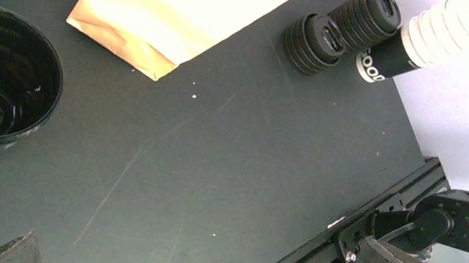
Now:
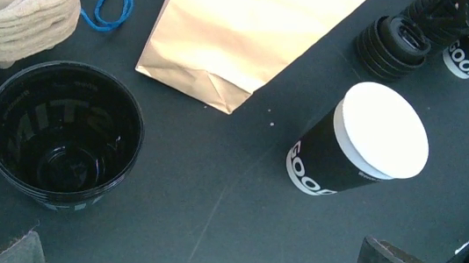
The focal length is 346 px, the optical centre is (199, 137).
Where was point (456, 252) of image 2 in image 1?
[328, 226]
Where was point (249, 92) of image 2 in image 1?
[175, 64]
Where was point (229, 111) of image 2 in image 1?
[155, 78]
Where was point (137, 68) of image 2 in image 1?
[68, 20]
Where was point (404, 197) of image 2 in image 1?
[297, 177]
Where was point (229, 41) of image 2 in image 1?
[161, 13]
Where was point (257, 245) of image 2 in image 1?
[162, 204]
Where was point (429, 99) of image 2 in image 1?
[337, 96]
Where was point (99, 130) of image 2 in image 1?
[19, 77]
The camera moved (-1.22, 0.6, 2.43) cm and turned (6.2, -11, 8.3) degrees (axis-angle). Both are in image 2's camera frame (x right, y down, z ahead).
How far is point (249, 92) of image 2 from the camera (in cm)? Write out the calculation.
Same point in image 1: (175, 64)
Lens distortion: small
Without the rotation = (175, 64) rotated by (-6.2, 11, -8.3) degrees = (234, 102)
Shift in x = 234 - 249 = -15 px
Pixels from centre = 234 - 199 = 35 px
Depth = (focal length * move right - pixels from centre * move ahead) / shift = (346 * (-1.22) - 35 * 2.43) / (-15) = (-422.12 - 85.05) / (-15) = -507.17 / (-15) = 33.8 cm
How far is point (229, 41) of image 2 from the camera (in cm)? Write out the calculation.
Same point in image 1: (161, 13)
Lens distortion: small
Without the rotation = (161, 13) rotated by (-6.2, 11, -8.3) degrees = (213, 56)
Shift in x = 213 - 229 = -16 px
Pixels from centre = 213 - 199 = 14 px
Depth = (focal length * move right - pixels from centre * move ahead) / shift = (346 * (-1.22) - 14 * 2.43) / (-16) = (-422.12 - 34.02) / (-16) = -456.14 / (-16) = 28.5 cm
